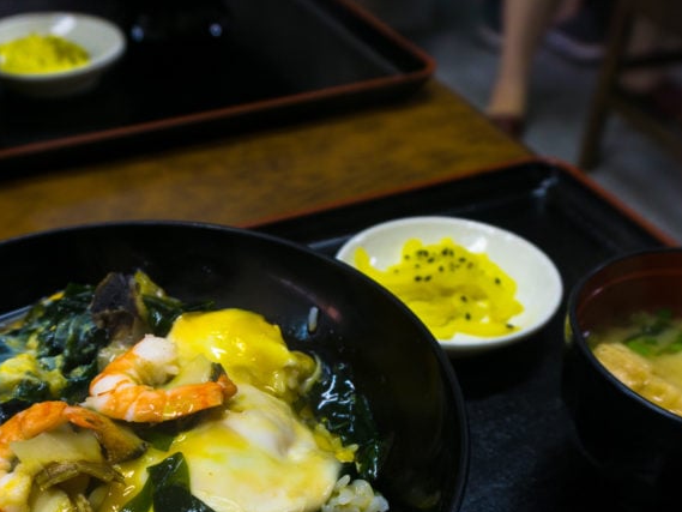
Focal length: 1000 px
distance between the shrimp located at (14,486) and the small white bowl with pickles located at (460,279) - 21.2 centimeters
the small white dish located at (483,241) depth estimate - 42.8 centimeters
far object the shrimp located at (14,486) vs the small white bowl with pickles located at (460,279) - the small white bowl with pickles
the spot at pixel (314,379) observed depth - 33.9 centimeters
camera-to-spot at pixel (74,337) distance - 32.8 centimeters
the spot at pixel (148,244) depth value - 35.2 centimeters
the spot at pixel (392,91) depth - 53.8 centimeters
